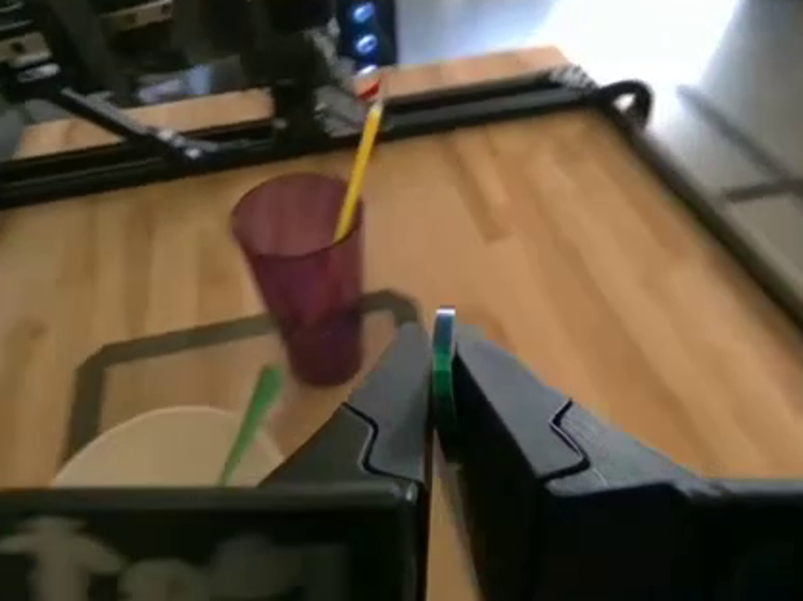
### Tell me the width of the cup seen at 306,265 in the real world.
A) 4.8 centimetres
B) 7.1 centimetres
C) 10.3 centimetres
B

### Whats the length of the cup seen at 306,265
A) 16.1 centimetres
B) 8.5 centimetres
A

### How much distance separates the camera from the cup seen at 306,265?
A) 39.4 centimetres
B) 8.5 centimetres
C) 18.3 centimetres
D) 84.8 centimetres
A

